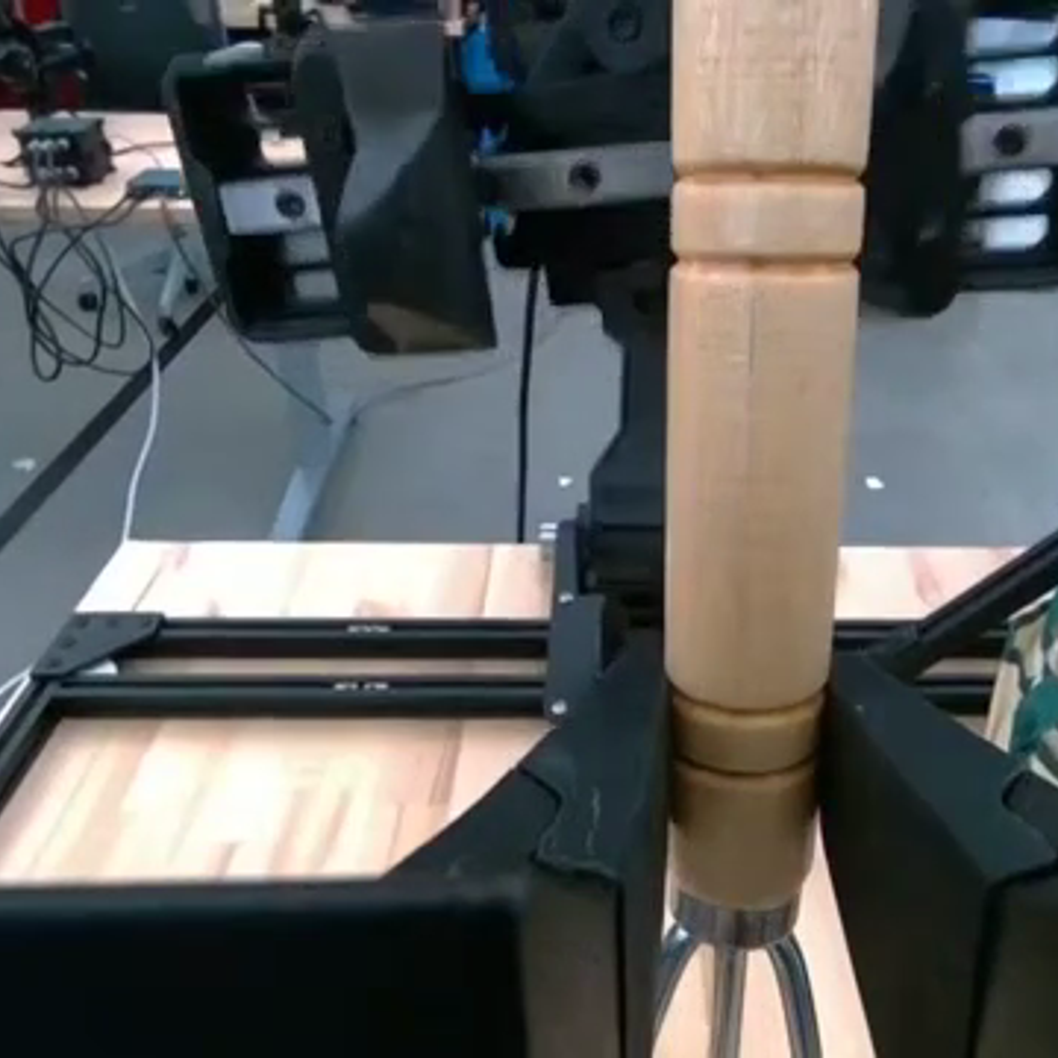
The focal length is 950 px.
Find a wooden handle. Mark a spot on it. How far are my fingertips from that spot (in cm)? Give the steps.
Where the fingertips would meet: pixel (745, 704), depth ≈ 11.0 cm
Wooden handle: pixel (756, 442), depth ≈ 8.4 cm
Ahead = object depth − fingertip depth = 8.4 − 11.0 = -2.6 cm
Right of the fingertips ≈ -0.1 cm
Down from the fingertips ≈ -2.7 cm
Straight-line distance = √(ahead² + right² + down²) = √((-2.6)² + (-0.1)² + (-2.7)²) = 3.7 cm
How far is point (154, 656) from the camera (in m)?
0.62
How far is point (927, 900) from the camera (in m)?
0.07
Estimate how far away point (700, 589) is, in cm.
8.9
